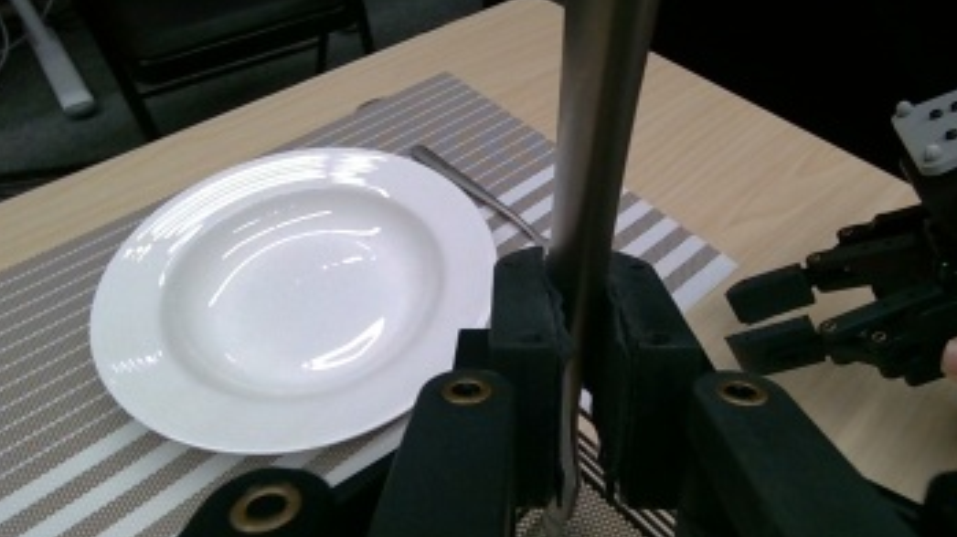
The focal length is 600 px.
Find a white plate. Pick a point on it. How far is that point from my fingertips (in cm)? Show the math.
Where the fingertips would meet: pixel (571, 311), depth ≈ 11.4 cm
White plate: pixel (292, 291), depth ≈ 34.8 cm
Forward = object depth − fingertip depth = 34.8 − 11.4 = 23.4 cm
Right of the fingertips ≈ -14.4 cm
Down from the fingertips ≈ 0.4 cm
Total distance = √(forward² + right² + down²) = √(23.4² + (-14.4)² + 0.4²) = 27.5 cm
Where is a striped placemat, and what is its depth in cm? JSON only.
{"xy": [69, 491], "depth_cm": 27.5}
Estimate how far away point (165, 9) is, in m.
0.979
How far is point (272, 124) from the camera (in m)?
0.463
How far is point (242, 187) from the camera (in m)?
0.367
